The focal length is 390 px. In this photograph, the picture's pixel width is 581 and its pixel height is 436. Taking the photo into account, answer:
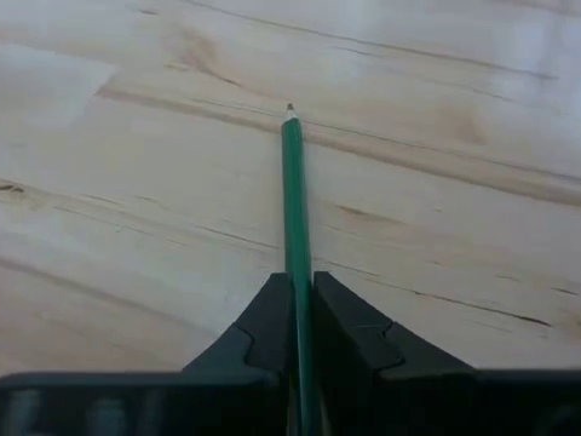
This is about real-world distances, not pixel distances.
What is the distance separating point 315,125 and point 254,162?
0.029m

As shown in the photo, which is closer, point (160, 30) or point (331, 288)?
point (331, 288)

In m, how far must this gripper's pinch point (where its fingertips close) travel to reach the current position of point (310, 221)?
0.024

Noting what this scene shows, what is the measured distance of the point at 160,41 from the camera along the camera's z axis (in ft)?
0.577

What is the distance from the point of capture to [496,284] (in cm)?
11.6

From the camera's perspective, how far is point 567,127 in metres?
0.152

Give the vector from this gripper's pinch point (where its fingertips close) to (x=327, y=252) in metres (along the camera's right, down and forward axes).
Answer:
(0.009, -0.008, 0.010)

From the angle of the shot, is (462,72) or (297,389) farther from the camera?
(462,72)

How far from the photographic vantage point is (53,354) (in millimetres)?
100

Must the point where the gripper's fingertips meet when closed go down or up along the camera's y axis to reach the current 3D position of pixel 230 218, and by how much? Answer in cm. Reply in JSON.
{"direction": "up", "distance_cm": 1.9}

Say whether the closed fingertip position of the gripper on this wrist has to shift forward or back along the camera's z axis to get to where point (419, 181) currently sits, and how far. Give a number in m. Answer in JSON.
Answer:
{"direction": "forward", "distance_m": 0.026}

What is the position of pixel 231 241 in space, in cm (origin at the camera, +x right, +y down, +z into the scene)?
(-1.8, 0.7, 12.1)

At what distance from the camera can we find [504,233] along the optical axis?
0.126 m

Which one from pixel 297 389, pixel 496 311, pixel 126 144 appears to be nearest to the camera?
pixel 297 389

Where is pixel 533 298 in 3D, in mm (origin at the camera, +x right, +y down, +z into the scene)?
(68, 23, 114)

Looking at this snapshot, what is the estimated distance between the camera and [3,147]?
139 mm

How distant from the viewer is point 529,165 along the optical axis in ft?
0.464

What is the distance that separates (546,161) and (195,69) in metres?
0.139

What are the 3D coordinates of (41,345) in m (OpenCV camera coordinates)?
(-0.068, 0.035, 0.101)

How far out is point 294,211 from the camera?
12.3 centimetres

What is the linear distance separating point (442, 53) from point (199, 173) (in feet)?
0.390

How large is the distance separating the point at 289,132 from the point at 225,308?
0.217ft

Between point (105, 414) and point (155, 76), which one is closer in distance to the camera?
point (105, 414)

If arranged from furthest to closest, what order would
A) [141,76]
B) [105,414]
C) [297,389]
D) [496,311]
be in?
[141,76] > [496,311] > [297,389] > [105,414]

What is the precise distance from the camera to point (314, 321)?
10.2cm

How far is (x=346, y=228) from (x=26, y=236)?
102 mm

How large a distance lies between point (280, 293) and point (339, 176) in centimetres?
5.8
